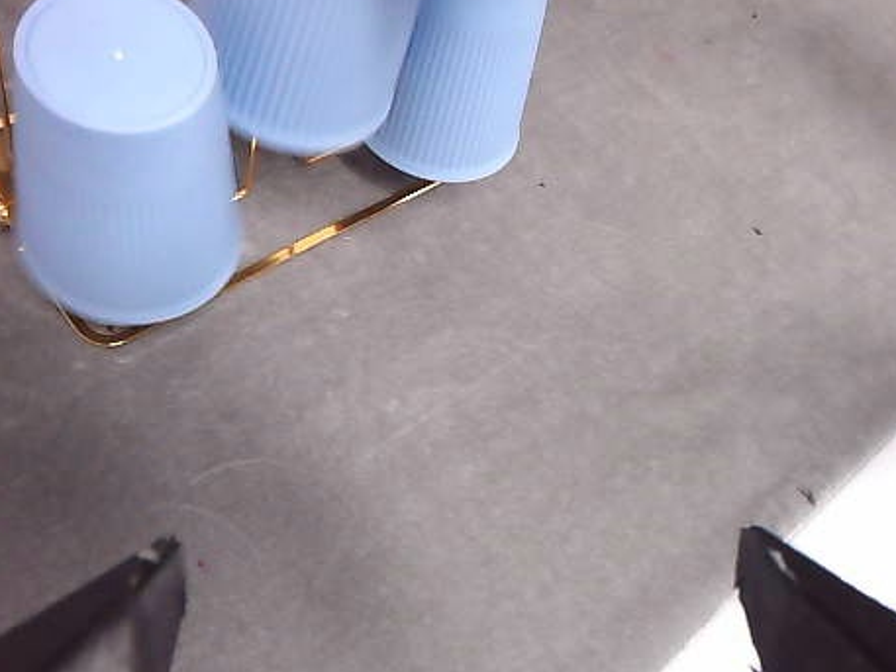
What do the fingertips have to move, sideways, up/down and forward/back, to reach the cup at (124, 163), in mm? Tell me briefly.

Should be 102 millimeters to the left, 29 millimeters up and 163 millimeters forward.

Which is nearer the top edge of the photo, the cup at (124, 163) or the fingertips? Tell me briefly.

The cup at (124, 163) is nearer the top of the photo than the fingertips.

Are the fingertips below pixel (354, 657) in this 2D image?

No.

